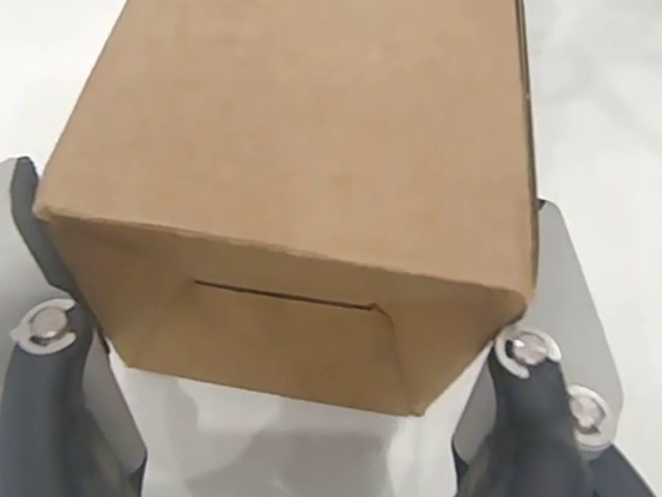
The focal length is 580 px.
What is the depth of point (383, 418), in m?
0.151
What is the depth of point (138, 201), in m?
0.089
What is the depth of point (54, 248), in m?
0.096
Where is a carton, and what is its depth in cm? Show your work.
Pixel: (307, 111)
Endpoints: (52, 152), (535, 184)
Size in the image = sqrt((535 - 52)^2 + (184 - 152)^2) = 484 px
True size: about 8.1 cm
Depth = focal length * true size / size in the image = 580 * 8.1 / 484 = 9.7 cm
